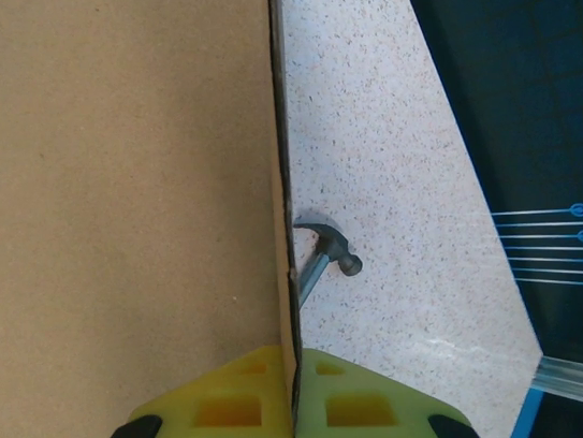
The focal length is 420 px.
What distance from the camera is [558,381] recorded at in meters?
0.60

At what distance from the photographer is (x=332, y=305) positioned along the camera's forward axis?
1.090 feet

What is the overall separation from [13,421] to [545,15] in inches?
18.86

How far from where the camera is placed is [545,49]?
0.39m

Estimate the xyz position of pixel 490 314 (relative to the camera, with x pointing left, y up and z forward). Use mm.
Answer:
(-237, -113, 503)

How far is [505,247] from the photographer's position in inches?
21.86

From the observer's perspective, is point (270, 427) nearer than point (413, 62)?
Yes

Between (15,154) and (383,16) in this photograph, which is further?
(383,16)

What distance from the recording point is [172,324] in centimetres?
14.0

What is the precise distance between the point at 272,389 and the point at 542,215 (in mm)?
519

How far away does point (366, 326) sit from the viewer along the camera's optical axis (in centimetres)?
35.7

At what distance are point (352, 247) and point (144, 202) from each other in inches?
9.02

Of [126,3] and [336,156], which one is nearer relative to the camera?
[126,3]

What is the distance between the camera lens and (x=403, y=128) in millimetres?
399

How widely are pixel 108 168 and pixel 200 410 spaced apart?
0.11 m

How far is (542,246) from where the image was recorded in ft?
1.71

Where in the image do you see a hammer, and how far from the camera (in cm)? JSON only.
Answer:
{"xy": [326, 257], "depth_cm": 31.3}

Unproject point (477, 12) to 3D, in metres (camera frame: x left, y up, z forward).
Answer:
(-0.181, 0.201, 0.404)
